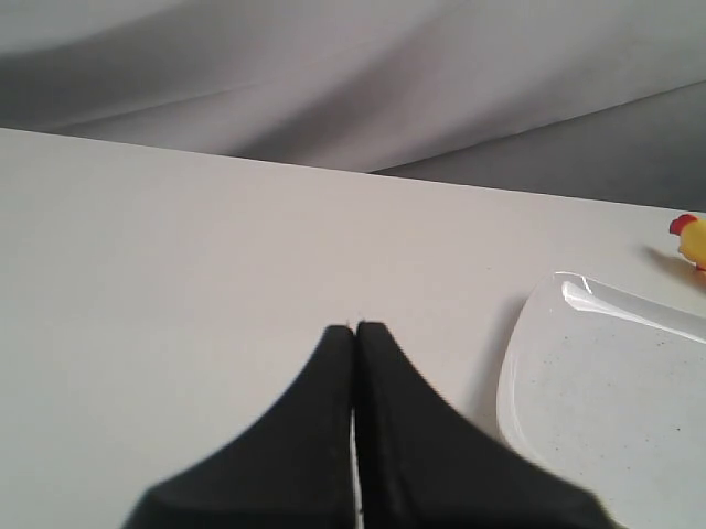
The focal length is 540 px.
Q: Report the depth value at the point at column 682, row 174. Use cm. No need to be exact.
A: 79
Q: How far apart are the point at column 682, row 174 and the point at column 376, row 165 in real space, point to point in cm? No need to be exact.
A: 44
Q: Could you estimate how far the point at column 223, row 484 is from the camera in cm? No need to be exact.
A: 6
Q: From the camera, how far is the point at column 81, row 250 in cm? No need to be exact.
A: 46
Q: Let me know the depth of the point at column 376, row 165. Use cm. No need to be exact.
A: 80
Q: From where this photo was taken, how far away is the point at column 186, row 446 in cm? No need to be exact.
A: 31
